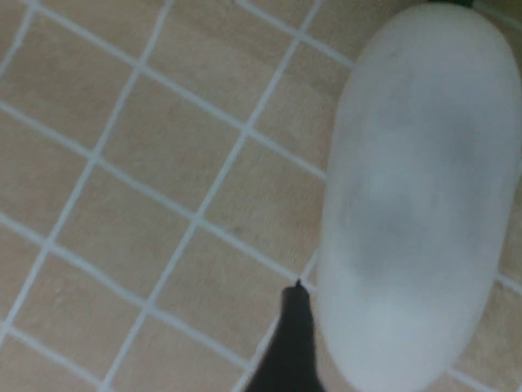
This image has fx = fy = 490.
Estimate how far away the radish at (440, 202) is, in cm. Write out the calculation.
True span ≈ 6.0 cm
Endpoints: (326, 188), (510, 211)
Apparent span = √((510 - 326)² + (211 - 188)²) = 185 px
Distance = focal length · true span / apparent span = 490 · 6.0 / 185 = 15.9 cm
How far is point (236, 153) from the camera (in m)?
0.201
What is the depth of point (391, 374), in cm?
16.6
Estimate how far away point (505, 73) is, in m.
0.155
